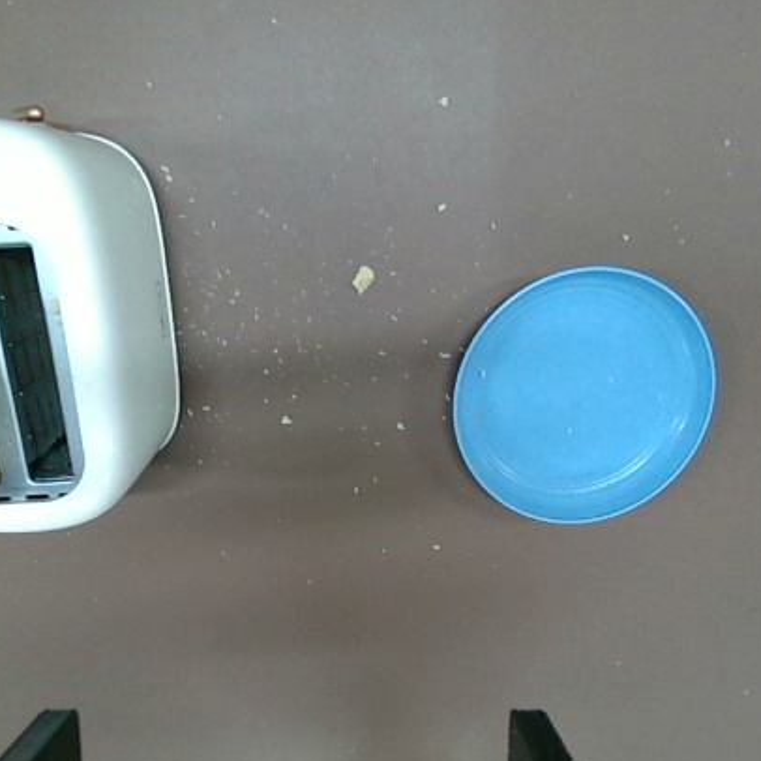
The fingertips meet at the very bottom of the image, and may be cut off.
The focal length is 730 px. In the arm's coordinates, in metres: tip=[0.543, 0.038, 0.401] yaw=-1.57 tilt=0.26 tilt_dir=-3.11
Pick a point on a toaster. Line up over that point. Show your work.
Toaster: pixel (104, 274)
Where the gripper would land: (324, 348)
Gap right in the picture ≈ -0.114 m
Gap up in the picture ≈ 0.072 m
Picture right, in the arm's axes = (cos(yaw), sin(yaw)) = (cos(-1.57), sin(-1.57)) = (0.001, -1.000)
Picture up, in the arm's axes = (-sin(yaw), cos(yaw)) = (1.000, 0.001)
Move = gap right × picture right + gap up × picture up = -0.114 × (0.001, -1.000) + 0.072 × (1.000, 0.001) = (0.072, 0.114) m
Target = tip + move = (0.543, 0.038) + (0.072, 0.114) = (0.615, 0.152) m
Distance to move = √(0.072² + 0.114²) = 0.135 m
Lined up already (within 0.02 m)? 0.135 ≥ 0.02, so no
